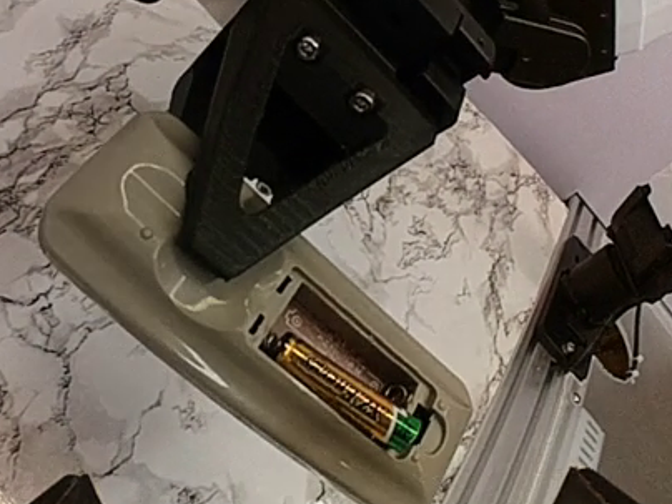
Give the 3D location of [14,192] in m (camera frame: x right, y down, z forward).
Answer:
(-0.175, -0.031, 0.270)

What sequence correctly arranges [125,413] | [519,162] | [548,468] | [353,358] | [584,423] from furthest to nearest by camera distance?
[519,162] > [584,423] > [548,468] > [125,413] > [353,358]

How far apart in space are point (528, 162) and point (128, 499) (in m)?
0.64

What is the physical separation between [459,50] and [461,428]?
0.364 feet

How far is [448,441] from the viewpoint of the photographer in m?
0.15

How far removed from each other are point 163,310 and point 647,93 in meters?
0.67

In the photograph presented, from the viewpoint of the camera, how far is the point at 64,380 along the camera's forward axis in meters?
0.24

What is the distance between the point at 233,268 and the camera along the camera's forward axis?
12.3cm

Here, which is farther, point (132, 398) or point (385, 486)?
point (132, 398)

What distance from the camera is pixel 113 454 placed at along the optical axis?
233 millimetres

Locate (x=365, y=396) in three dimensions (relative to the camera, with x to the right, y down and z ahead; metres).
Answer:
(0.007, 0.037, 0.141)

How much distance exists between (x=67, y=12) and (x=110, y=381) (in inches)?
11.12

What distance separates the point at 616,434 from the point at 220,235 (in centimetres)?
47.8

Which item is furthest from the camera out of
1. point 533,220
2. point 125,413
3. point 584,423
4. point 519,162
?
point 519,162

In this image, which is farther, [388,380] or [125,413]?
[125,413]

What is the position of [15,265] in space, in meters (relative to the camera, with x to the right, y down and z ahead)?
(-0.161, 0.008, 0.251)

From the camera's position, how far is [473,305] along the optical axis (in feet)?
1.45

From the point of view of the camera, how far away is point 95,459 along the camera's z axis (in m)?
0.23

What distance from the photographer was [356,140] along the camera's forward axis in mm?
157

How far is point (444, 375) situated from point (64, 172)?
0.25 m

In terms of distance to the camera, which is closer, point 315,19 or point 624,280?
point 315,19

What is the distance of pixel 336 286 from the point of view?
147 mm

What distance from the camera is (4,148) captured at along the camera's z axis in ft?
0.92
